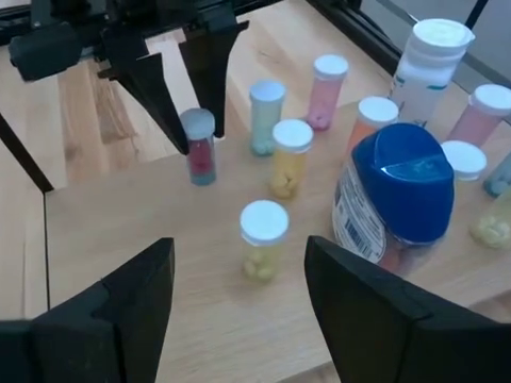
Q1. vertically in the picture, does the wide white cap seen at (264, 218) go down or up to reach the slim vial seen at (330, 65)? Format: JSON
A1. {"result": "up"}

Q2. Is the 0.46 inches finger gap too small to fit the wide white cap seen at (264, 218)? Format: JSON
A2. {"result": true}

Q3. Compared with the orange bottle seen at (378, 110), is the wide white cap seen at (264, 218) on the right or the left in the picture? Format: JSON
A3. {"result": "left"}

Q4. From this view, does the slim vial appear wider than 1.4 inches? Format: JSON
A4. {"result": false}

Q5. Taking the wide white cap seen at (264, 218) as the starting point, is the orange bottle seen at (378, 110) up or down in the frame? Format: JSON
A5. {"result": "up"}

Q6. In the picture, would the wide white cap seen at (264, 218) be moved right or left to get to the wider blue bottle seen at (392, 207)? Format: JSON
A6. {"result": "right"}

Q7. Relative to the photo, should the wider blue bottle seen at (392, 207) be pushed down or up so it arrives at the orange bottle seen at (378, 110)? Format: JSON
A7. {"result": "up"}

